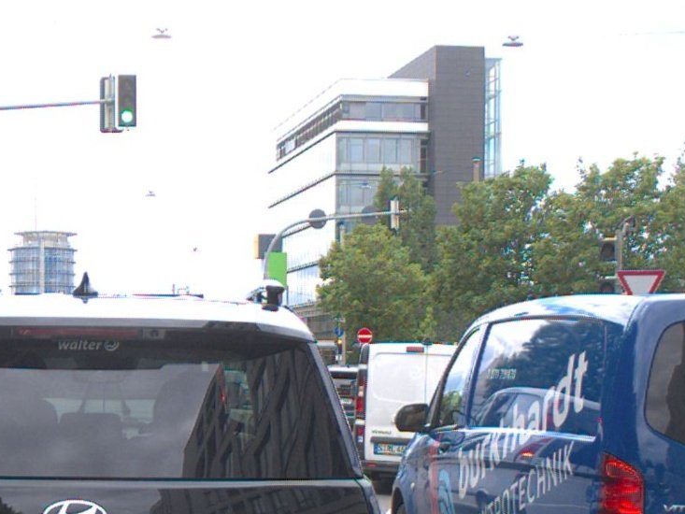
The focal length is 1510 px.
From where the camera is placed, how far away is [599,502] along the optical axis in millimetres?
6261

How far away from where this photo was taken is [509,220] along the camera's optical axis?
218ft

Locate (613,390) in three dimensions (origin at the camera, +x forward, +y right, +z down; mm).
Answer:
(6261, 1081, 515)

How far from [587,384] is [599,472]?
0.53 m

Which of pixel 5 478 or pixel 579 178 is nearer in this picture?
pixel 5 478

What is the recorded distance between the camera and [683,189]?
196 feet

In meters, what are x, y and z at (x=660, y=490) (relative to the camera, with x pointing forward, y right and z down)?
(6.01, 1.22, 0.86)

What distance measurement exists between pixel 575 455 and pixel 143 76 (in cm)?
2110

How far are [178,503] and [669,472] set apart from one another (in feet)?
8.72

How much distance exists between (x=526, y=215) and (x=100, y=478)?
208 ft

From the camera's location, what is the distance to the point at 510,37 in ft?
131

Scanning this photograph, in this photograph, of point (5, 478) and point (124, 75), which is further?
point (124, 75)

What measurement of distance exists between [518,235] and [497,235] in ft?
2.83

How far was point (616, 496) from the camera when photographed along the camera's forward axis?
6.07 meters

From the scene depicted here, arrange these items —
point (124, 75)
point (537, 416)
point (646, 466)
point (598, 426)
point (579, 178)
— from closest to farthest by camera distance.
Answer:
point (646, 466) → point (598, 426) → point (537, 416) → point (124, 75) → point (579, 178)

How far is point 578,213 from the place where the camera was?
196 ft

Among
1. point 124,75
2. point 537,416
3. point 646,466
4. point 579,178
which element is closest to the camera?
point 646,466

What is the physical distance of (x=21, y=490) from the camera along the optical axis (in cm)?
377

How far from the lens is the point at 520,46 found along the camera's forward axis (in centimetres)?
4004

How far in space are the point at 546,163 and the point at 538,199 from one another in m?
3.38

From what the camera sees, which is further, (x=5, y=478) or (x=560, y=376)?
(x=560, y=376)

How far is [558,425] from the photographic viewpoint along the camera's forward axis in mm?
6961

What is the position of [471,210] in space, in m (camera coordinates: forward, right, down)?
(67.80, 5.55, -1.89)
